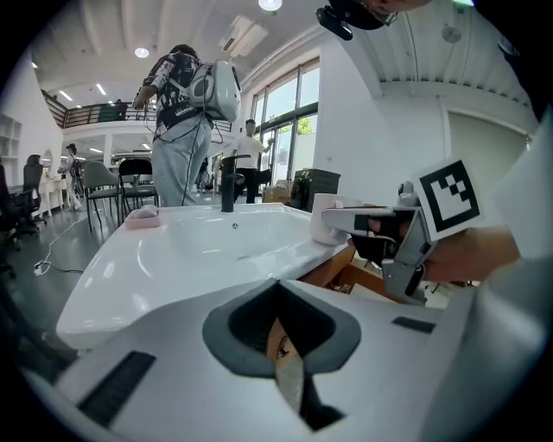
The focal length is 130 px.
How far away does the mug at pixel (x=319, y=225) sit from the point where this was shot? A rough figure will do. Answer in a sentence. It's 22 centimetres away.
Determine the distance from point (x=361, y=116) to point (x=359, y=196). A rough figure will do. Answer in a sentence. My estimate is 142 centimetres.
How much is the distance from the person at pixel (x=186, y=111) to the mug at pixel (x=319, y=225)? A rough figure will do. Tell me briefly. Roughly 83 centimetres.
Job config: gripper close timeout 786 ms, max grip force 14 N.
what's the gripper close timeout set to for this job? 786 ms
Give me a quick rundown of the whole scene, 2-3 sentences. A wide-angle view of a bright indoor space with a white sink basin and a dark faucet in front of the camera. On the right, a gripper with a black-and-white square marker is at a pale cup by the basin's edge. Behind the sink there are people, chairs and tall windows.
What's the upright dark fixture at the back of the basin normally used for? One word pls Dispensing
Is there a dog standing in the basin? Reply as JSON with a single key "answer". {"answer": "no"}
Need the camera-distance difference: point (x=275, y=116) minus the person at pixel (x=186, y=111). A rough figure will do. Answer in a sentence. Point (x=275, y=116) is 305 centimetres farther back.
